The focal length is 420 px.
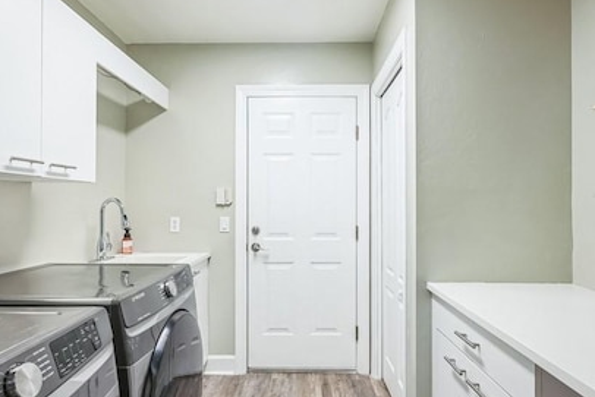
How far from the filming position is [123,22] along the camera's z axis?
2.76 m

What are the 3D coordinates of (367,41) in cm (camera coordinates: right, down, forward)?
(51, -113, 305)

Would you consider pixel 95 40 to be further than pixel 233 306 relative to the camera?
No

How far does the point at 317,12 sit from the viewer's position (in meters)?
2.59

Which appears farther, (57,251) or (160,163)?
(160,163)

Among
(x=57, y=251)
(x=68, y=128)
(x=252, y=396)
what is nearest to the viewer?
(x=68, y=128)

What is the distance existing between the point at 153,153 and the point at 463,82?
2185 mm

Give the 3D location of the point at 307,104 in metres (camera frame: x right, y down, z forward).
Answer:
(0.07, -0.68, 3.07)

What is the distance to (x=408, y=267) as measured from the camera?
1.92 meters

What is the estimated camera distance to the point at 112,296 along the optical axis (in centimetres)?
124

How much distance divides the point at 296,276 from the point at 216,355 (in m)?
0.83

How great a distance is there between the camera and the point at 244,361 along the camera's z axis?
302 cm

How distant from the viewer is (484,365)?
50.4 inches

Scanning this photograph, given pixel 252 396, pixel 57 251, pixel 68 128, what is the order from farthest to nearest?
pixel 252 396
pixel 57 251
pixel 68 128

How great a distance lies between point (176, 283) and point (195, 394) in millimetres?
458

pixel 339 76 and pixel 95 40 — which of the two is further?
pixel 339 76

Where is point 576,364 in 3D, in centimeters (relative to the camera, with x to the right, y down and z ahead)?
(61, 36, 91)

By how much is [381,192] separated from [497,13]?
4.33 ft

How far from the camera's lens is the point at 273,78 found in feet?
10.1

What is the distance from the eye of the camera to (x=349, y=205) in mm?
3038

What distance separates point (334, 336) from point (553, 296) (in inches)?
68.1

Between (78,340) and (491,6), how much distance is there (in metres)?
2.00

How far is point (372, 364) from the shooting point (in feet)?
9.70
